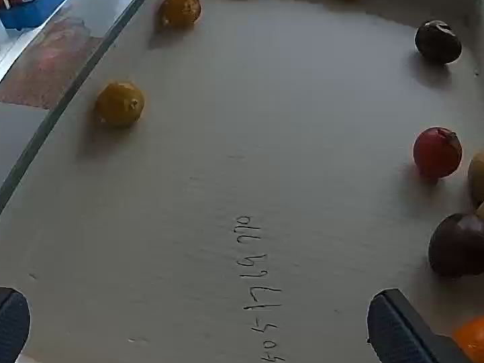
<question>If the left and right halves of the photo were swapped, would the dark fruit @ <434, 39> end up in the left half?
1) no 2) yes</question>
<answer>2</answer>
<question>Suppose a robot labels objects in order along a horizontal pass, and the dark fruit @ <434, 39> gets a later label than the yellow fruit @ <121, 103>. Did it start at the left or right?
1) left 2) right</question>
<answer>1</answer>
